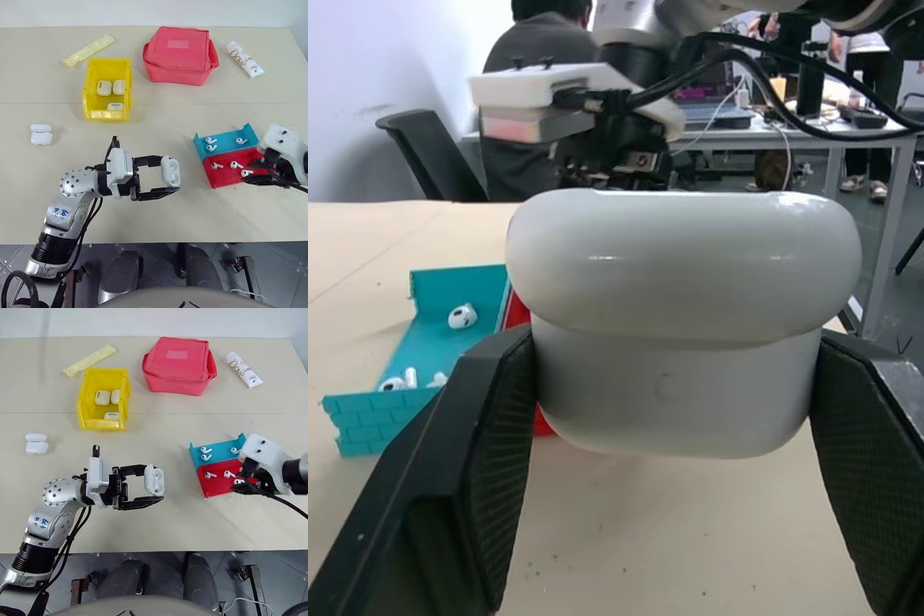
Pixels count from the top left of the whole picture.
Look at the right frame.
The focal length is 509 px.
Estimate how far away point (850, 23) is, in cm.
31.4
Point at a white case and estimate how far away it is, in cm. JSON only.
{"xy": [682, 322], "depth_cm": 7.6}
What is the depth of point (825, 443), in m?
0.088
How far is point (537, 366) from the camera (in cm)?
9.4
